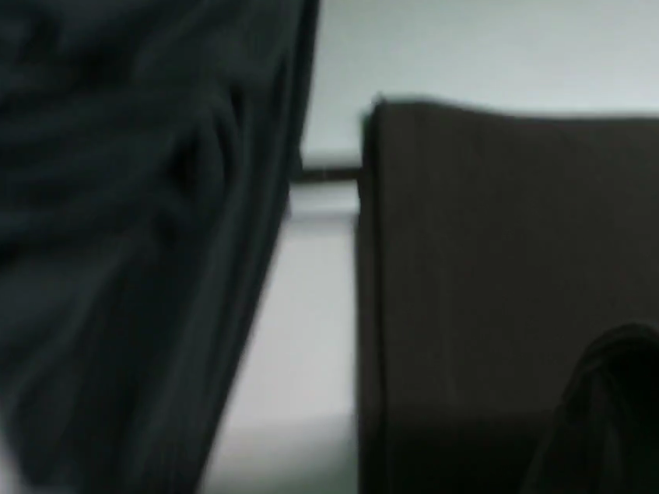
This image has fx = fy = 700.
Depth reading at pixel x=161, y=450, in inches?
7 inches
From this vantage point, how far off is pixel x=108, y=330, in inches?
8 inches
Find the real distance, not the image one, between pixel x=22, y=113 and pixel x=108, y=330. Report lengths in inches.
2 inches
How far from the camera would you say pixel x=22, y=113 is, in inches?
7 inches
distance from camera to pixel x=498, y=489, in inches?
8 inches
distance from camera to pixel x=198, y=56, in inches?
7 inches
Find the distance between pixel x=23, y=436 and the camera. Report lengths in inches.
7 inches
